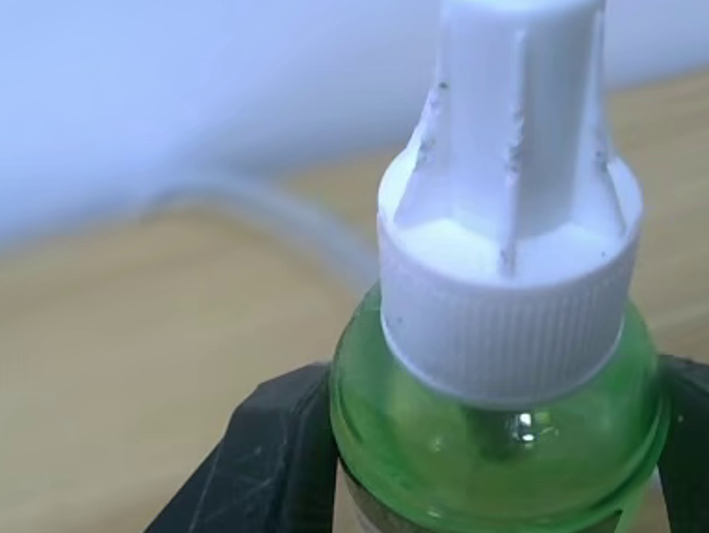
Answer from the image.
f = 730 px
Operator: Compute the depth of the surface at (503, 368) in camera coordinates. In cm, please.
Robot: 6.7
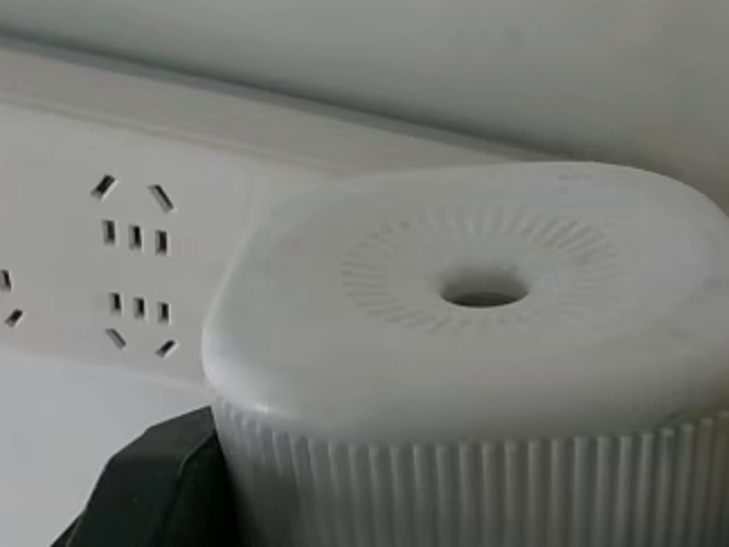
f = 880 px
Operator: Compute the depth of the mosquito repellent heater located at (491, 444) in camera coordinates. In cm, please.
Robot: 7.0
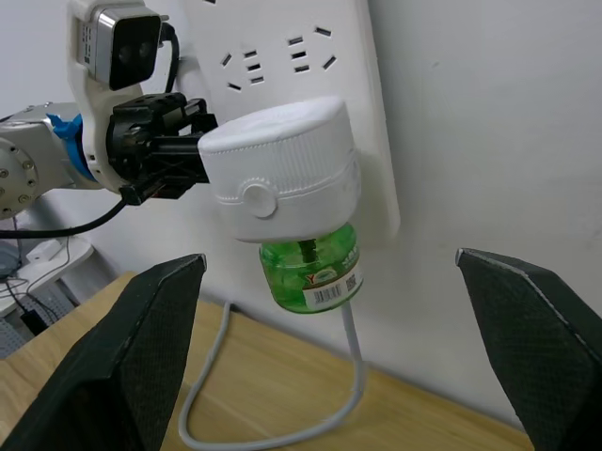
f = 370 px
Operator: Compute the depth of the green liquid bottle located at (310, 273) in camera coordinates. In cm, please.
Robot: 16.3
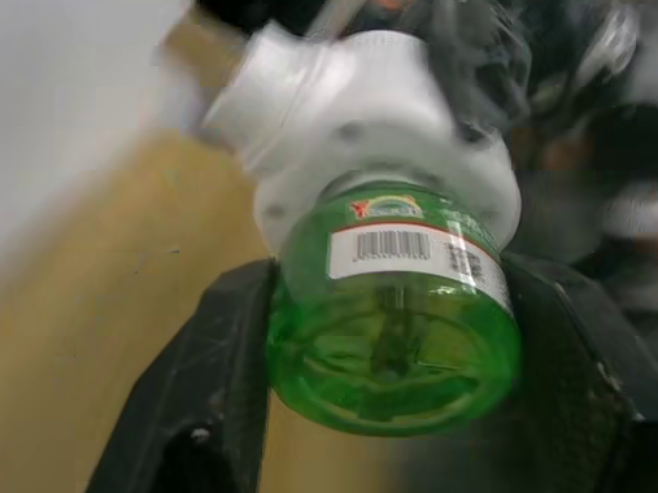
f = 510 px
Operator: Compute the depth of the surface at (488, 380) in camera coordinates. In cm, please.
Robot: 8.6
